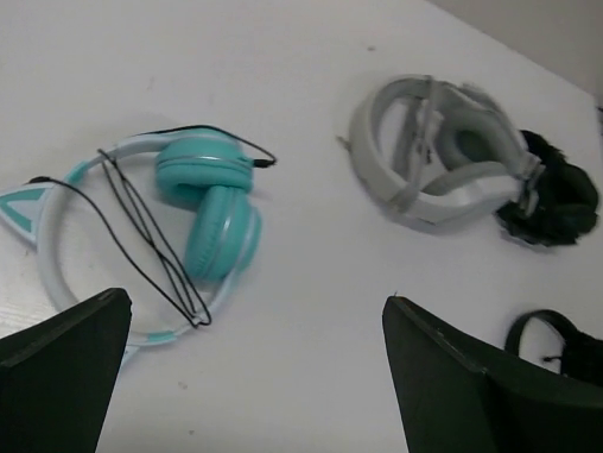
<question>Could you figure out which of the cat ear at (18, 209) and the spot at pixel (88, 352) is farther away?</question>
<answer>cat ear at (18, 209)</answer>
<question>How far into the scene is the spot at pixel (509, 255), counting from the camera, in mm?</question>
<answer>671</answer>
<question>For this image, determine the depth of the spot at pixel (455, 211). (in mm)</question>
<answer>546</answer>
